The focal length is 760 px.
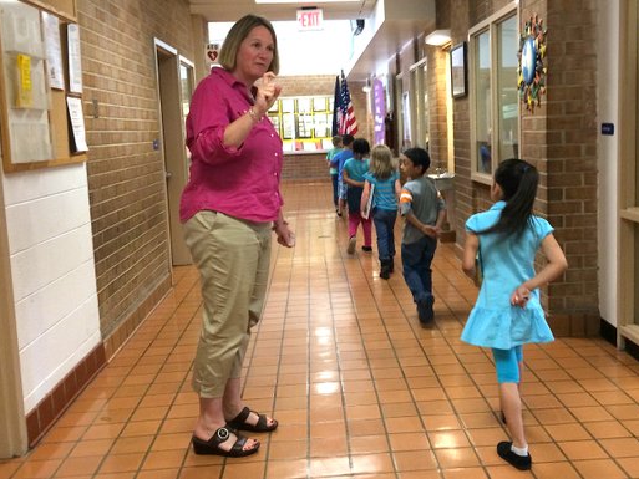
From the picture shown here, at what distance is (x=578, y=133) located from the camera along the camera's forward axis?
14.9ft

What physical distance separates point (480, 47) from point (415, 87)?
4179 mm

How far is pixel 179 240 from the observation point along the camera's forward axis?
819cm

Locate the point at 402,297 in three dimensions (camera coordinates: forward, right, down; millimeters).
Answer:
(6151, 678, 475)

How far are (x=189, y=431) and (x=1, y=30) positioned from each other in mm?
1933

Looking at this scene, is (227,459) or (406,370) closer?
(227,459)

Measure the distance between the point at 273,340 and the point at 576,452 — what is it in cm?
241

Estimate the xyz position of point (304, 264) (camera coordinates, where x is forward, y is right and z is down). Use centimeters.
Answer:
(797, -15, 26)

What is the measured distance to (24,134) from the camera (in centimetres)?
348

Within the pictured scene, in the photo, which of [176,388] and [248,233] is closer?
[248,233]

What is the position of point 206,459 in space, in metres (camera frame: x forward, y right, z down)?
(3.20, -0.47, 0.92)

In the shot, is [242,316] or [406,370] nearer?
[242,316]

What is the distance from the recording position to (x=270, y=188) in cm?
311

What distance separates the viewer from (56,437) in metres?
3.55

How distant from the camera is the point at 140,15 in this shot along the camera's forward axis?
20.5ft

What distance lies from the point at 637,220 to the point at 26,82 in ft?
10.4

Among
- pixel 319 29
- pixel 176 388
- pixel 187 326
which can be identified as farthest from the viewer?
pixel 319 29

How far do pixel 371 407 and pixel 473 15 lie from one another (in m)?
4.51

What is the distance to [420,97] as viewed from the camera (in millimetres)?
10858

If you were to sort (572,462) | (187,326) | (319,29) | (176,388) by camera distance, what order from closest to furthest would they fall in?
(572,462) → (176,388) → (187,326) → (319,29)

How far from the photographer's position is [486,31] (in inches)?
262

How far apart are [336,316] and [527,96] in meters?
2.07

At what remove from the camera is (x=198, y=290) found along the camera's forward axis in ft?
22.4
